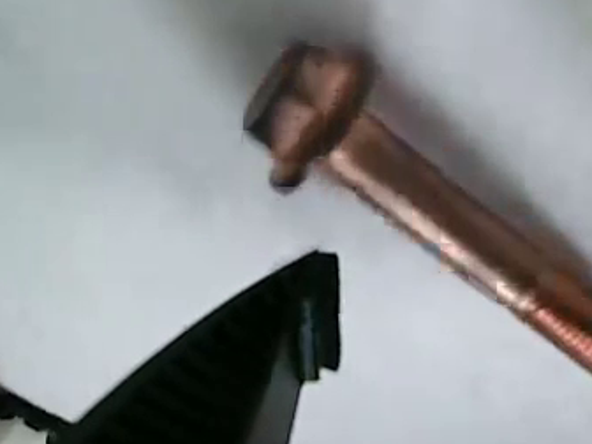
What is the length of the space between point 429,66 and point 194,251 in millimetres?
68

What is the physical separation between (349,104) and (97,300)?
93 millimetres

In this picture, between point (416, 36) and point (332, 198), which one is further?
point (332, 198)

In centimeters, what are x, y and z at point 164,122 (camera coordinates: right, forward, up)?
(-2.1, 13.1, 1.6)

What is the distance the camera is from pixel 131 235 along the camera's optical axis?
15.7 centimetres

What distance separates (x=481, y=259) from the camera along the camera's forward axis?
4.60 inches

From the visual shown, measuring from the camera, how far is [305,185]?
0.424 feet

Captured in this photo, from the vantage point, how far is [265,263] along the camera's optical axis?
0.490ft

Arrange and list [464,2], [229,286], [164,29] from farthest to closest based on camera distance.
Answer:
[229,286], [164,29], [464,2]

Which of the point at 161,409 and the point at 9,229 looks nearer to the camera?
the point at 161,409

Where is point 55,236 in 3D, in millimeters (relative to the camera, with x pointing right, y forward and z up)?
(-48, 169, -3)

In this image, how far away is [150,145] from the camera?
13.6cm

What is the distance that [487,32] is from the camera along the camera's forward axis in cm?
9.4

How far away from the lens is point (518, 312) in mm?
121

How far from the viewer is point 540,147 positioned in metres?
0.10

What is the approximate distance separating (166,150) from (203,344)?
0.04 metres

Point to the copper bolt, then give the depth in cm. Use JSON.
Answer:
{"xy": [437, 221], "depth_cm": 11.5}

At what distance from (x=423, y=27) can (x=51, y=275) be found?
0.11m
